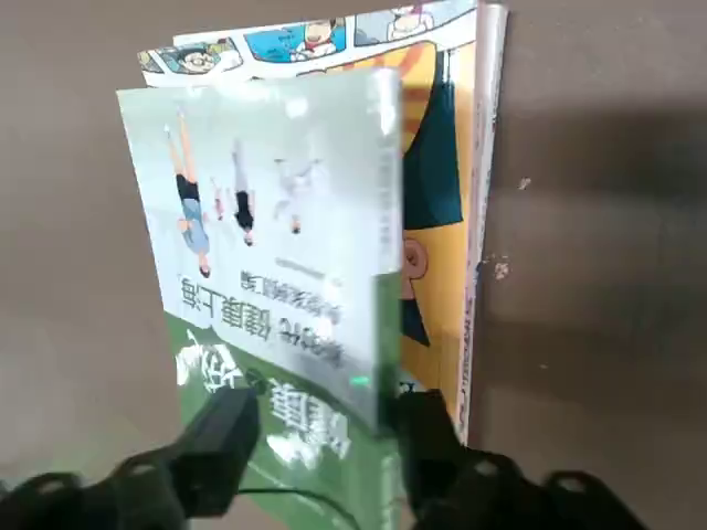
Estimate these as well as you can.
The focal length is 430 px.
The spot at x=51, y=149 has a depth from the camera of 348mm.
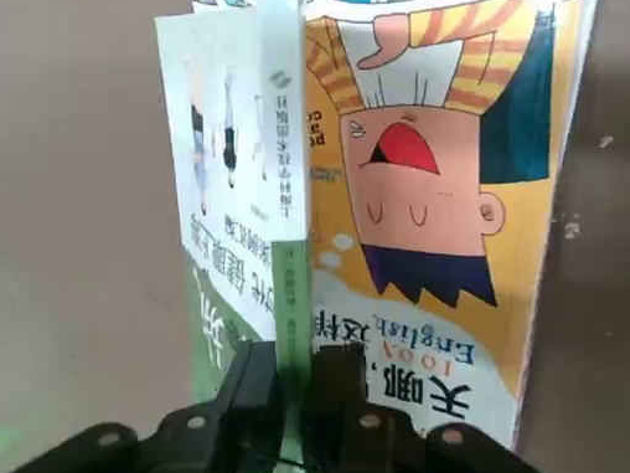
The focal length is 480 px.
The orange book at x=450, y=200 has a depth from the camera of 198mm.
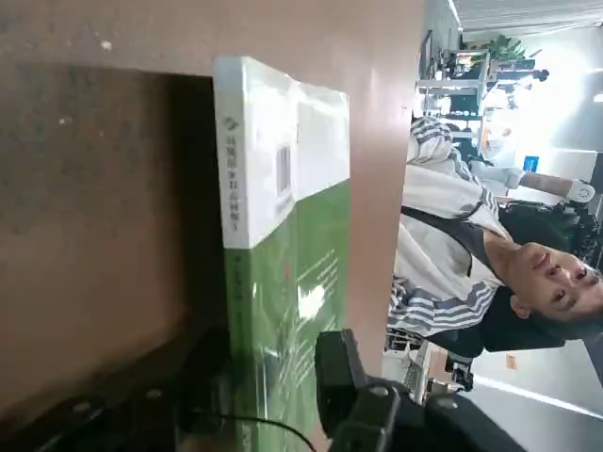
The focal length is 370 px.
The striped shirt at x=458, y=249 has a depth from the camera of 883mm.
